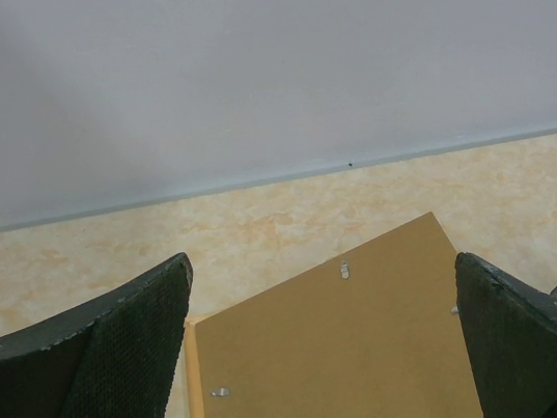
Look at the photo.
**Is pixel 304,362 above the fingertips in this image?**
No.

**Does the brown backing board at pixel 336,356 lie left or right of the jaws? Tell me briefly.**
I'd say right.

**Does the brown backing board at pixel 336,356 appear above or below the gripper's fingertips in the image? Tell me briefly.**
The brown backing board at pixel 336,356 appears below the gripper's fingertips in the image.

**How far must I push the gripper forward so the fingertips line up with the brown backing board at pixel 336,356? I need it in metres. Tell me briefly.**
0.088 metres forward.

